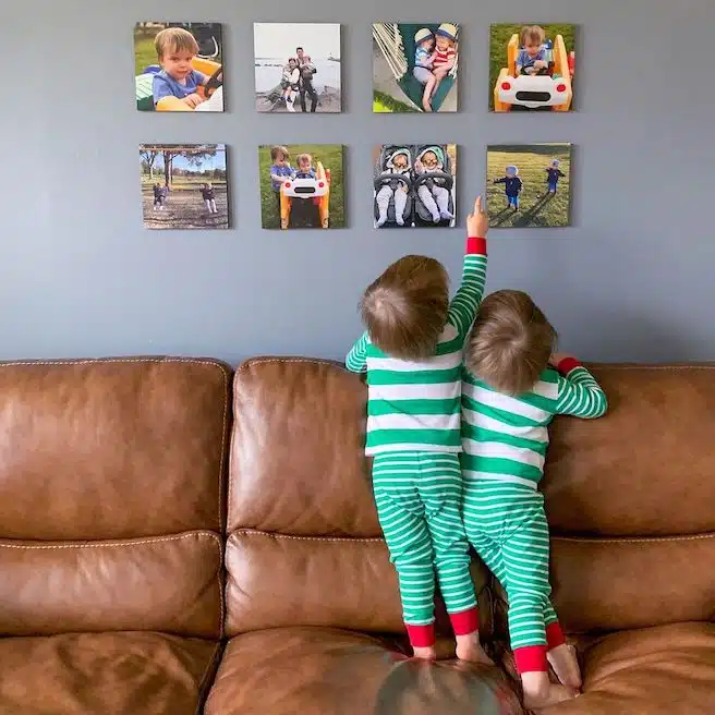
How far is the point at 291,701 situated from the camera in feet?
4.32

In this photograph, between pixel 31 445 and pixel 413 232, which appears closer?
pixel 31 445

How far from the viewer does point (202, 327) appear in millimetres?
1953

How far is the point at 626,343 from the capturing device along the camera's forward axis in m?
2.01

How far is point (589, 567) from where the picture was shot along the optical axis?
1.62 metres

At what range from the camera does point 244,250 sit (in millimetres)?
1915

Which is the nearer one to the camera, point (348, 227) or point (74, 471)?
point (74, 471)

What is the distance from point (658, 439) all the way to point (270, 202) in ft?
3.68

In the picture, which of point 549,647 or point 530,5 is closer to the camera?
point 549,647

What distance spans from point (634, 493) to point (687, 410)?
228mm

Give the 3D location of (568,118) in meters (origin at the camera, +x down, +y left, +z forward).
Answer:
(-0.64, -0.56, 1.90)

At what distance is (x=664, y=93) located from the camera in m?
1.90

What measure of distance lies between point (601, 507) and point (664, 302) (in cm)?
69

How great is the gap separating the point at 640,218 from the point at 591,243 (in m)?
0.15

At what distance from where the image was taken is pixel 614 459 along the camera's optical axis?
1624mm

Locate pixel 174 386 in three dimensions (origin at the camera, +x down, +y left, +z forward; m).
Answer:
(0.07, 0.42, 1.66)

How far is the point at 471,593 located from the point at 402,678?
0.85 ft

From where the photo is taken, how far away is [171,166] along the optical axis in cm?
185

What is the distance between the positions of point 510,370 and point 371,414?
0.33 meters

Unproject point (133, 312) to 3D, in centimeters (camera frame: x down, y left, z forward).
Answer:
(-12, 61, 193)

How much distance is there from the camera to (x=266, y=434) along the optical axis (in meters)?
1.65
